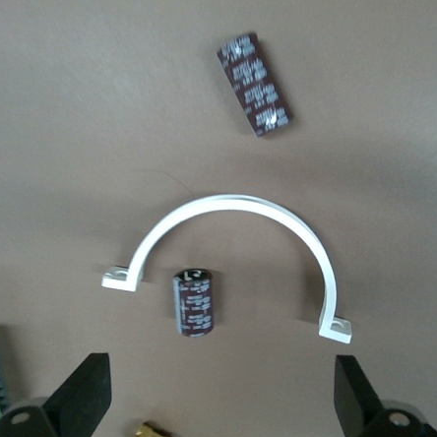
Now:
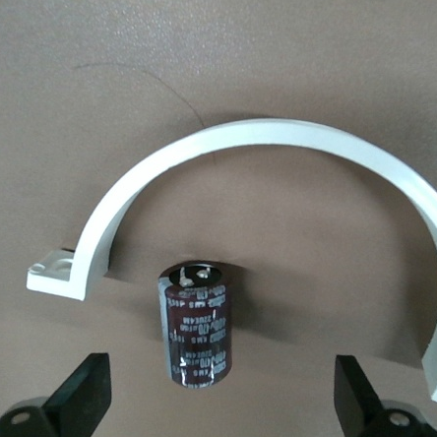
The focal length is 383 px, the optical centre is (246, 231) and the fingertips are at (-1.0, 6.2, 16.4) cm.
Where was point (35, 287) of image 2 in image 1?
[108, 285]
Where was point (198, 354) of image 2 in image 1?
[195, 316]
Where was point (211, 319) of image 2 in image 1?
[202, 297]
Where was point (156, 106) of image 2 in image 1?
[170, 189]
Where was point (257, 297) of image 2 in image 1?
[226, 287]
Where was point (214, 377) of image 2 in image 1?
[204, 330]
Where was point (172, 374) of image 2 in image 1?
[181, 330]
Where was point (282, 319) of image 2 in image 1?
[241, 298]
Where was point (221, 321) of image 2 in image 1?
[208, 298]
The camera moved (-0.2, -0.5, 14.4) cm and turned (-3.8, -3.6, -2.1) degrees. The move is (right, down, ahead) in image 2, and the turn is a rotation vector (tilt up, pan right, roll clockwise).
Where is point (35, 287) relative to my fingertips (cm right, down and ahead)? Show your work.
In image 1: (108, 285)
Lens distortion: small
Without the rotation = (108, 285) rotated by (3.8, 3.6, 2.1) degrees = (134, 254)
Disparity in x = 134 - 35 = 99 px
Pixels from centre = 134 - 246 = -112 px
Depth = (focal length × move right - pixels from centre × move ahead) / disparity = (383 × (-0.2) - (-112) × 14.4) / 99 = (-76.6 - (-1612.8)) / 99 = 1536.2 / 99 = 15.5 cm
Right of the camera = (x - centre x) × depth / focal length = (35 - 246) × 15.5 / 383 = -8.5 cm
Down from the camera = (y - centre y) × depth / focal length = (287 - 231) × 15.5 / 383 = 2.3 cm
Offset = (right, down, depth) - fingertips = (-8.5, 2.3, 15.5) - (-1.0, 6.2, 16.4) = (-7.5, -3.9, -0.9) cm
Would the fingertips close on that exact spot? no
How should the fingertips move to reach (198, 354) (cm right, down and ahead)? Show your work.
In image 1: (195, 316)
Lens distortion: small
Without the rotation = (195, 316) rotated by (3.8, 3.6, 2.1) degrees = (217, 288)
Disparity in y = 288 - 354 = -66 px
Pixels from centre = 288 - 231 = 57 px
Depth = (focal length × move down - pixels from centre × move ahead) / disparity = (383 × (-0.5) - 57 × 14.4) / (-66) = (-191.5 - 820.8) / (-66) = -1012.3 / (-66) = 15.3 cm
Right of the camera = (x - centre x) × depth / focal length = (198 - 246) × 15.3 / 383 = -1.9 cm
Down from the camera = (y - centre y) × depth / focal length = (354 - 231) × 15.3 / 383 = 4.9 cm
Offset = (right, down, depth) - fingertips = (-1.9, 4.9, 15.3) - (-1.0, 6.2, 16.4) = (-0.9, -1.3, -1.1) cm
Would the fingertips close on that exact spot? maybe
